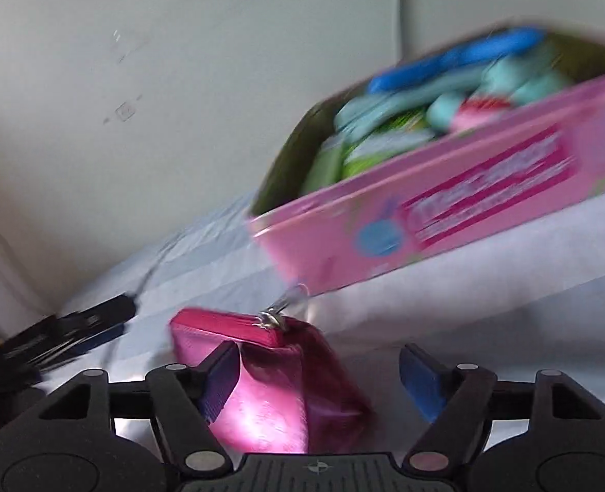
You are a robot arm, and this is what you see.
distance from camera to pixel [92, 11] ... 415 mm.
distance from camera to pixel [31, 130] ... 532 mm.
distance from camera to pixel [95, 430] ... 59 mm.
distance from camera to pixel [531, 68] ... 231 mm.
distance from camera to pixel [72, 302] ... 677 mm.
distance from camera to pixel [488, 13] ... 379 mm.
